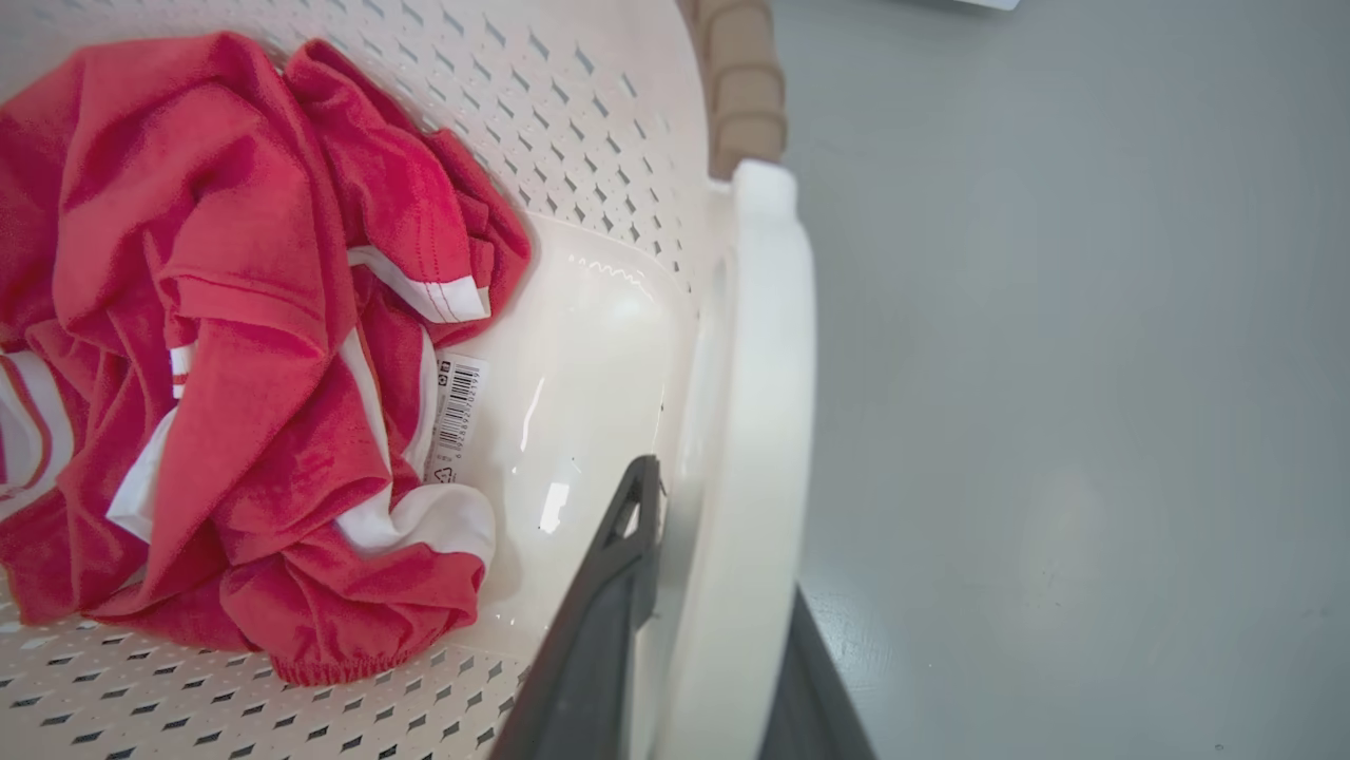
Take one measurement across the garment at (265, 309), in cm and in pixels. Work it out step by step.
Actual size ≈ 17.8 cm
Opposite edges: (265, 55), (265, 649)
Size in pixels = 649 − 55 = 594 px
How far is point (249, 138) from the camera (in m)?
0.14
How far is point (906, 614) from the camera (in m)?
0.20
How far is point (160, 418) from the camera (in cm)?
16.5
